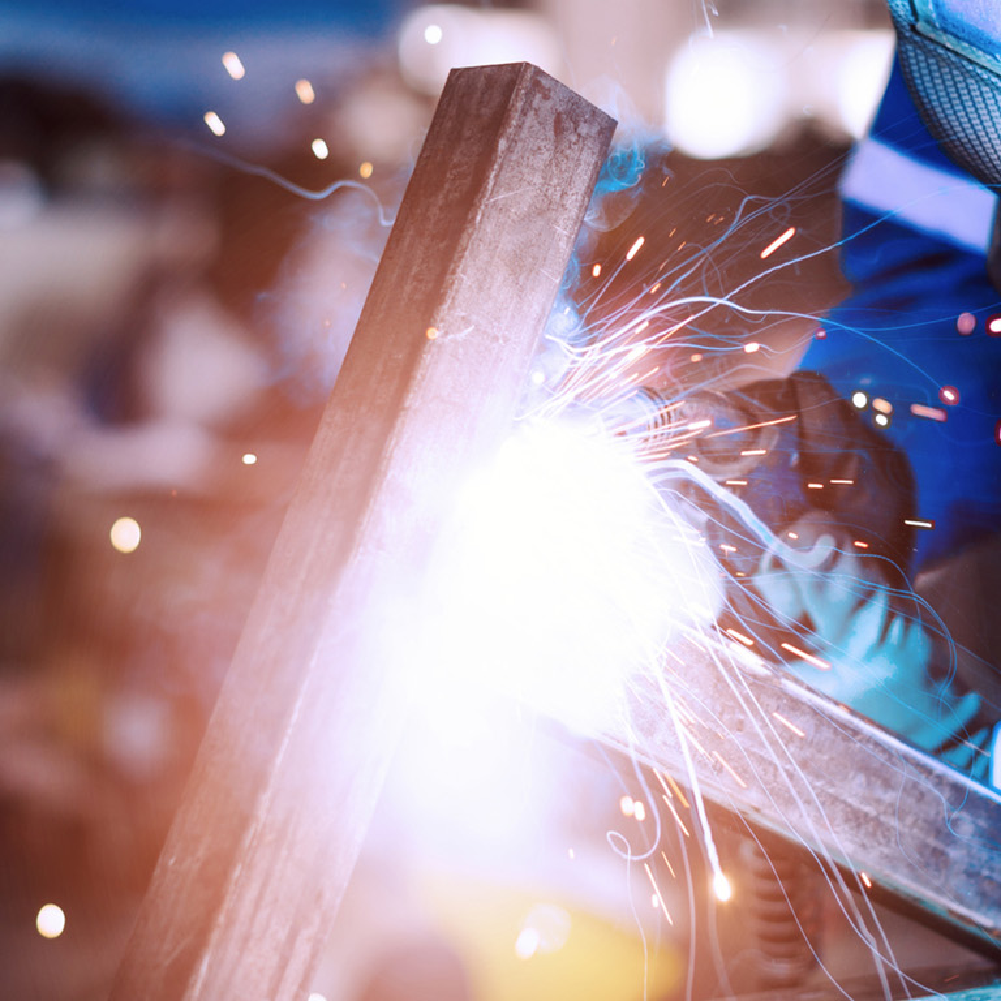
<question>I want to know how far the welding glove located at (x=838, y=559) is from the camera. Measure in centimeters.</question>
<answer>63.0</answer>
